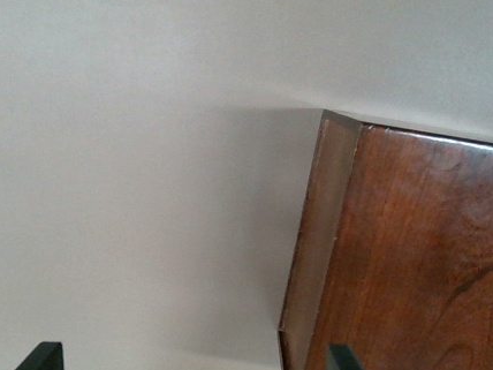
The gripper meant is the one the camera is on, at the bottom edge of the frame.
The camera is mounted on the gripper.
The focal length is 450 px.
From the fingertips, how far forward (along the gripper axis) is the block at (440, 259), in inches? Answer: Something like 11 inches.
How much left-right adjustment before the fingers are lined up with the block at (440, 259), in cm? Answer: Approximately 22 centimeters to the right.
